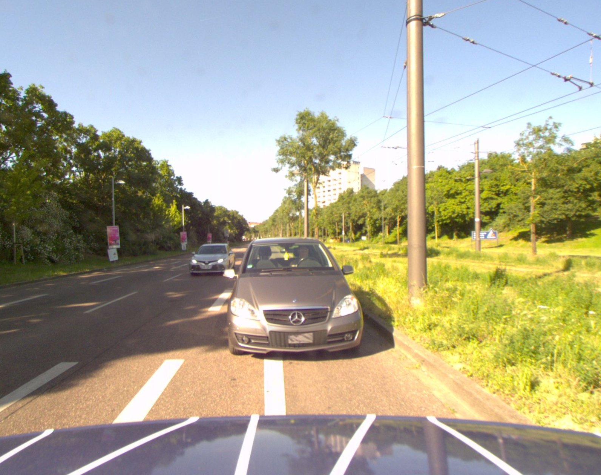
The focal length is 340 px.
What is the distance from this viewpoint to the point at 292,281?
16.1ft

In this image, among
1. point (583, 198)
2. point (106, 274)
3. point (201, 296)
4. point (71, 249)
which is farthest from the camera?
point (583, 198)

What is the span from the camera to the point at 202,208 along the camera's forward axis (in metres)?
58.0

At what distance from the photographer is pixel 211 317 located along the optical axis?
7.38 meters

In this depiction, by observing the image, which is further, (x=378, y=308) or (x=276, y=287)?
(x=378, y=308)

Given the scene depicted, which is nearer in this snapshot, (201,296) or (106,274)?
(201,296)

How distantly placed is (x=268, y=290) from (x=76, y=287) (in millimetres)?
11833

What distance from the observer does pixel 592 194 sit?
146 ft

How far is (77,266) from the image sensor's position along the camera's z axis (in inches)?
767

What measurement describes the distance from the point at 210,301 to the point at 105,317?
283cm

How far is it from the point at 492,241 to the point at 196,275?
41630mm

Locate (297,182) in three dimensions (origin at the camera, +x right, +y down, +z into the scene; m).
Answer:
(-0.57, -4.91, 31.08)

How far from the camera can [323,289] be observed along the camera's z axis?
4715 mm

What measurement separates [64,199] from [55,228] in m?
5.06

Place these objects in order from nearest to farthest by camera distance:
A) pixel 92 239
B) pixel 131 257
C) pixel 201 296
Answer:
pixel 201 296, pixel 92 239, pixel 131 257

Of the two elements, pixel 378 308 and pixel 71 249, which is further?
pixel 71 249

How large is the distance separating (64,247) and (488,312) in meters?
23.4

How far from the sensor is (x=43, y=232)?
2084cm

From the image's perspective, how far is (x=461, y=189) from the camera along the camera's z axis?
51816 mm

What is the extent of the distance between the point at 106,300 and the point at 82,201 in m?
22.5

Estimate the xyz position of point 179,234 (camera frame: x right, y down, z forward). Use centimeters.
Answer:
(-1966, -51, 5266)

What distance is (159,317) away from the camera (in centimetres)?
744

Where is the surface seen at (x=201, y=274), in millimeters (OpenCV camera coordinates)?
(-4509, 1664, 14874)
